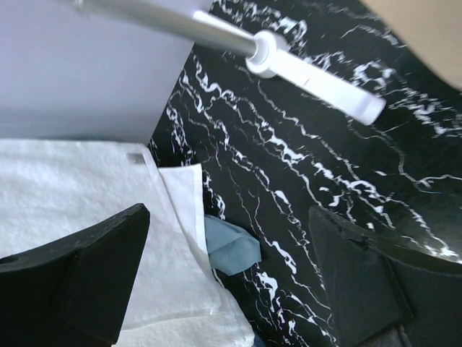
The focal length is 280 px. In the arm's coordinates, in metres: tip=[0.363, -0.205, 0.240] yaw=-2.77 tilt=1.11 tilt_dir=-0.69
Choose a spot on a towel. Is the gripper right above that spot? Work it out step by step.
Towel: pixel (63, 187)
Where the gripper would land: (372, 200)
Gap right in the picture ≈ -0.359 m
Gap up in the picture ≈ 0.008 m
Picture right, in the arm's axes = (cos(yaw), sin(yaw)) = (cos(-2.77), sin(-2.77)) = (-0.932, -0.363)
Picture up, in the arm's axes = (-sin(yaw), cos(yaw)) = (0.363, -0.932)
Move = gap right * picture right + gap up * picture up = -0.359 * (-0.932, -0.363) + 0.008 * (0.363, -0.932) = (0.337, 0.123) m
Target = tip + move = (0.363, -0.205) + (0.337, 0.123) = (0.700, -0.082) m
Distance to move = sqrt(0.337^2 + 0.123^2) = 0.359 m
Lined up (within 0.02 m)? 0.359 >= 0.02, so no
